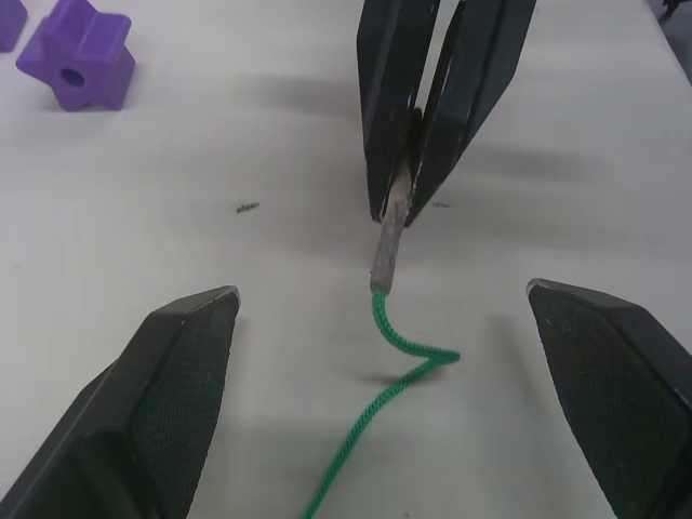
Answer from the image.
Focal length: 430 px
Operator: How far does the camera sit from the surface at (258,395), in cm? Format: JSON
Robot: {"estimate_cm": 10.3}
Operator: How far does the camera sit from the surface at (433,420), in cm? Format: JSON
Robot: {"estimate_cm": 10.0}
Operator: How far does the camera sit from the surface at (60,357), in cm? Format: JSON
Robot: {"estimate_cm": 10.8}
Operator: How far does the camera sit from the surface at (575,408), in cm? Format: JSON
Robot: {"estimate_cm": 8.1}
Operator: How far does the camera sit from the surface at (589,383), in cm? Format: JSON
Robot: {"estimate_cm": 7.6}
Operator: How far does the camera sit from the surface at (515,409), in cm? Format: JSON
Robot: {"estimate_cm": 10.1}
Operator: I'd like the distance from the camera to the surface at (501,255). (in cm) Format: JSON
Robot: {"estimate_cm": 12.1}
